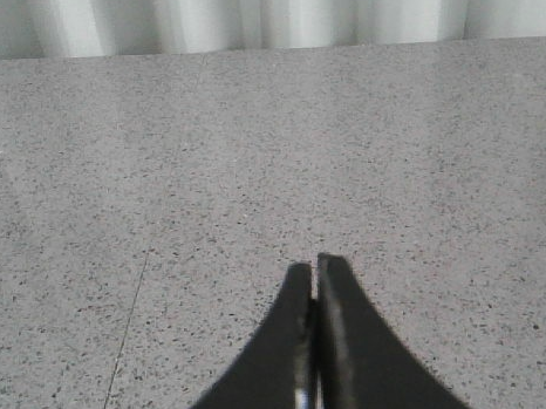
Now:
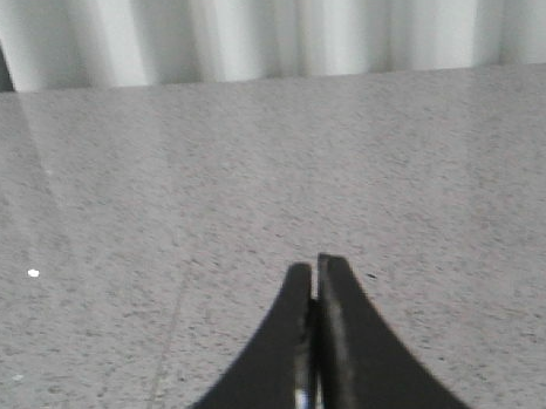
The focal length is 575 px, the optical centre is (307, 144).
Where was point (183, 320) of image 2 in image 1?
[140, 314]
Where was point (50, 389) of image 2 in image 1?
[2, 390]
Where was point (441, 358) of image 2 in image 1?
hidden
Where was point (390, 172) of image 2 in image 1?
[352, 155]
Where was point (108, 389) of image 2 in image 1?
[62, 389]
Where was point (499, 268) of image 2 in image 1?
[455, 257]
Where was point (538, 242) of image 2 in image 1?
[493, 229]
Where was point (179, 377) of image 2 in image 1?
[136, 375]
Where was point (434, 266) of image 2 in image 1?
[391, 255]
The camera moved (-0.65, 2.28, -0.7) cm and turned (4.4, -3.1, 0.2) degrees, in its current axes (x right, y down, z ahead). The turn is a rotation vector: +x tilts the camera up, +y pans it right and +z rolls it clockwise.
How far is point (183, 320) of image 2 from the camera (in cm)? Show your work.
Match in image 1: (140, 314)
Lens distortion: small
Without the rotation = (140, 314) rotated by (-4.4, 3.1, -0.2) degrees = (170, 361)
Disparity in y = 361 − 320 = 41 px
Pixels from centre = 361 − 144 = 217 px
Depth = (focal length × move down − pixels from centre × move ahead) ÷ disparity = (575 × 2.28 − 217 × (-0.7)) ÷ 41 = (1311 − (-151.9)) ÷ 41 = 1462.9 ÷ 41 = 35.7 cm
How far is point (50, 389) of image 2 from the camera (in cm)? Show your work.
Match in image 1: (2, 390)
Lens distortion: small
Without the rotation = (2, 390) rotated by (-4.4, 3.1, -0.2) degrees = (32, 438)
Disparity in y = 438 − 389 = 49 px
Pixels from centre = 438 − 144 = 294 px
Depth = (focal length × move down − pixels from centre × move ahead) ÷ disparity = (575 × 2.28 − 294 × (-0.7)) ÷ 49 = (1311 − (-205.8)) ÷ 49 = 1516.8 ÷ 49 = 31.0 cm
